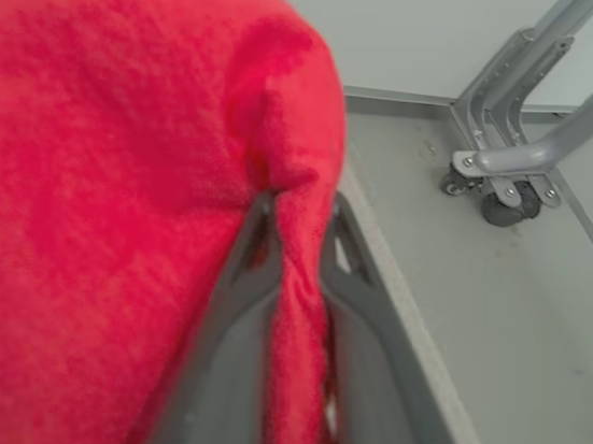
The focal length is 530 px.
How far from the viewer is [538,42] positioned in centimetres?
76.8

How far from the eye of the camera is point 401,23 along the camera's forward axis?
0.700 metres

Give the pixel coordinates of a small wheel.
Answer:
(508, 215)

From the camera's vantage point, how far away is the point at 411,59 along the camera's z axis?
0.771 m

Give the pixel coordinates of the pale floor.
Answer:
[589,332]

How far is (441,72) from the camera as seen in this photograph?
2.647 ft
